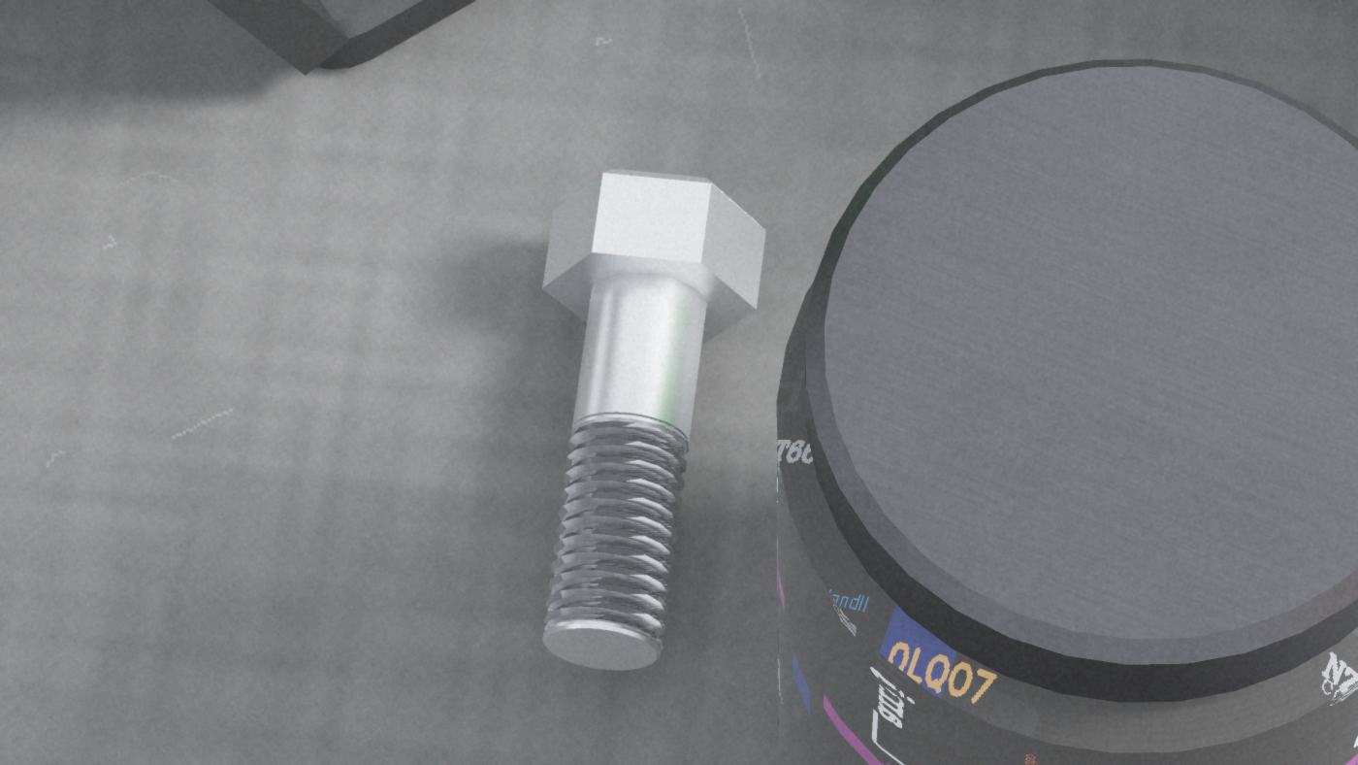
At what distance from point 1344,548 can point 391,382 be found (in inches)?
7.13

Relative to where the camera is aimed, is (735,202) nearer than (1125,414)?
No

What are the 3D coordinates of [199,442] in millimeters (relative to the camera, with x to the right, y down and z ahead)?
(-65, 8, 585)

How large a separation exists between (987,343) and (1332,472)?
3.8 cm

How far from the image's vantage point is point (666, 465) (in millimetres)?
562

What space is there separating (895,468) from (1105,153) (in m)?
0.043

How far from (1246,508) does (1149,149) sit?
4.2cm

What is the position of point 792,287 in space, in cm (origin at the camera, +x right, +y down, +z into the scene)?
(1.5, -1.3, 59.2)

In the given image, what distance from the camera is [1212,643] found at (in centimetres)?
43.9

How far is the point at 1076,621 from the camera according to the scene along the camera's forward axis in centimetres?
44.0

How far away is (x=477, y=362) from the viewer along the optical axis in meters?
0.589

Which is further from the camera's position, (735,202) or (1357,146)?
(735,202)

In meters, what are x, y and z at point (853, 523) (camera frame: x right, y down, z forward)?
(0.018, 0.015, 0.451)

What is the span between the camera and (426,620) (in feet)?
1.880

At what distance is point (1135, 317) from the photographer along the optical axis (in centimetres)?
45.4

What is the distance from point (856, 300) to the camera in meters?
0.455

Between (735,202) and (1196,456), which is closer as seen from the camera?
(1196,456)

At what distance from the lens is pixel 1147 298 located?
1.492 ft

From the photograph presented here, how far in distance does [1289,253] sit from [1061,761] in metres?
0.059

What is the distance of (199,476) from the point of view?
1.911 ft

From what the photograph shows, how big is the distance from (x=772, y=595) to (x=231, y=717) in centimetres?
7.3
